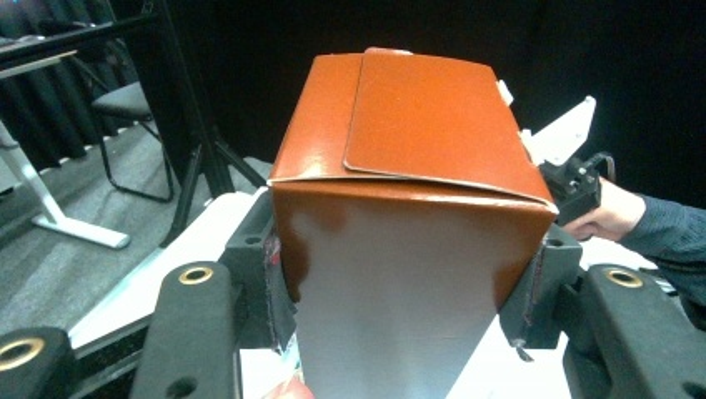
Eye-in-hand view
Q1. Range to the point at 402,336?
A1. 3.8 in

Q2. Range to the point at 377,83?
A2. 3.8 in

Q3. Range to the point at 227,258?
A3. 3.0 in

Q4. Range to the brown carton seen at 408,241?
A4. 2.9 in

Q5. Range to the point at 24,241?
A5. 58.7 in

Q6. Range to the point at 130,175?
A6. 74.4 in

